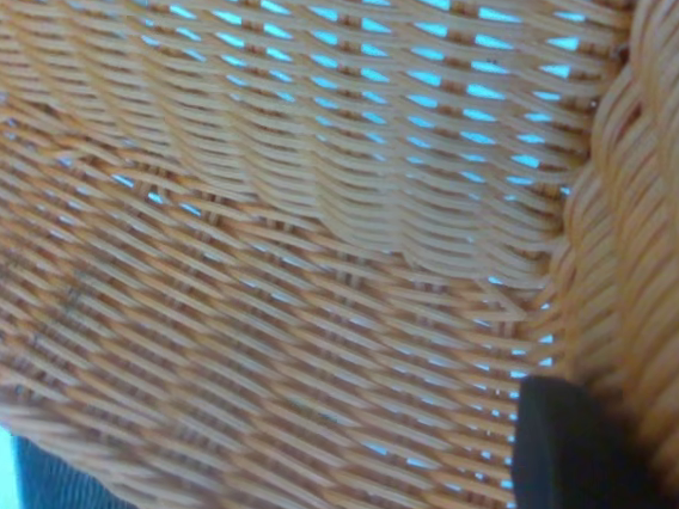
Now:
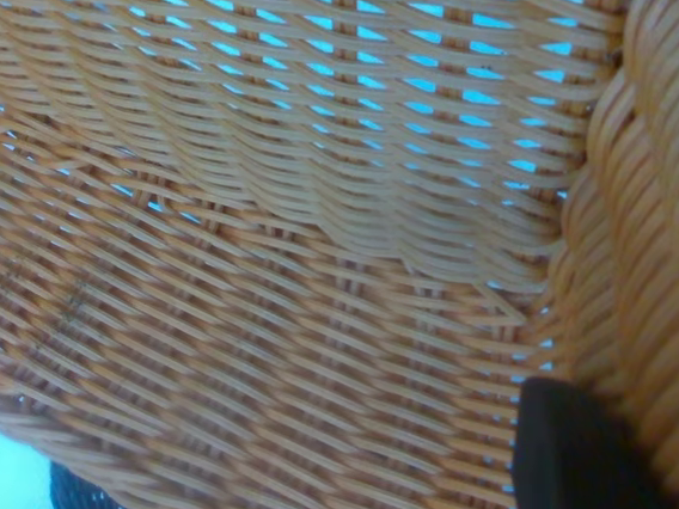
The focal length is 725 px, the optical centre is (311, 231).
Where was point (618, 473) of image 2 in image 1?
on the gripper
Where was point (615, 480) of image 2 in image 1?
on the gripper
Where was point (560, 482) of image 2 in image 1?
on the gripper
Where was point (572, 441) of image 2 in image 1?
on the gripper
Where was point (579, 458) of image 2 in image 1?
on the gripper
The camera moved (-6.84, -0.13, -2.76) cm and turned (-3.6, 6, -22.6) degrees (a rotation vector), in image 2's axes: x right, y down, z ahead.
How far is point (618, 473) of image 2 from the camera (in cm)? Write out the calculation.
Match in image 1: it moves with the camera, so can't triangulate
Estimated depth ≈ 8.9 cm
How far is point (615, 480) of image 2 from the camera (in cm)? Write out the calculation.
Match in image 1: it moves with the camera, so can't triangulate
Estimated depth ≈ 8.8 cm
